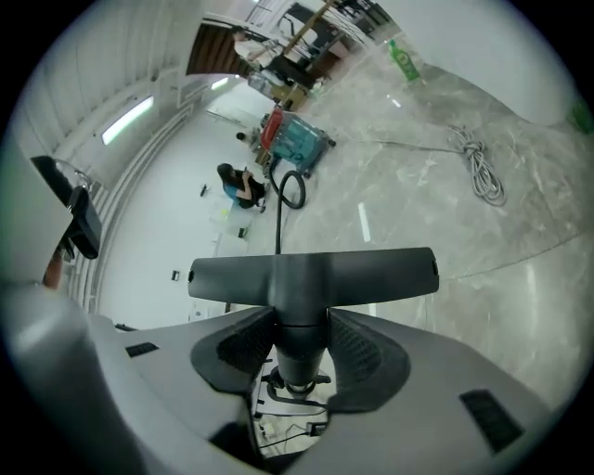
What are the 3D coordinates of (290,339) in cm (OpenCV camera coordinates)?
(-0.7, 6.1, 7.8)

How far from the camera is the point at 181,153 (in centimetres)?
251.3

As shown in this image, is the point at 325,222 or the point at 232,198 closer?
the point at 325,222

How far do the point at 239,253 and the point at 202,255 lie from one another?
3.190 feet

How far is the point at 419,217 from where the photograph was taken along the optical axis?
356 millimetres

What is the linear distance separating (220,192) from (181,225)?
3.784ft

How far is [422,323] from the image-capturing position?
276 mm

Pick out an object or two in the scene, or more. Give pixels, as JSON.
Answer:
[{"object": "T-shaped nozzle", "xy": [310, 273]}, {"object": "coiled cord", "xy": [484, 172]}, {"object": "green bottle", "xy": [404, 60]}]

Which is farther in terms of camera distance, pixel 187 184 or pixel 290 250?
pixel 187 184

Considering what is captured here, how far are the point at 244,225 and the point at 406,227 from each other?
8.878 ft

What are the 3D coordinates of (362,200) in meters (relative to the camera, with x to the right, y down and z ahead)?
(0.262, -0.174, 0.561)

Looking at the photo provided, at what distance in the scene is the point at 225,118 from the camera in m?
3.492

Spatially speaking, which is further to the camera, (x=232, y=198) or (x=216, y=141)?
(x=216, y=141)

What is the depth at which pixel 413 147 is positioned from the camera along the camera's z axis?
393 millimetres

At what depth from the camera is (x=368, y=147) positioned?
58.3 centimetres

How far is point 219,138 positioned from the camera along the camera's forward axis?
3.221 metres

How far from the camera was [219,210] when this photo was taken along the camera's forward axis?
95.94 inches

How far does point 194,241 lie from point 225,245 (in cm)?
101.7
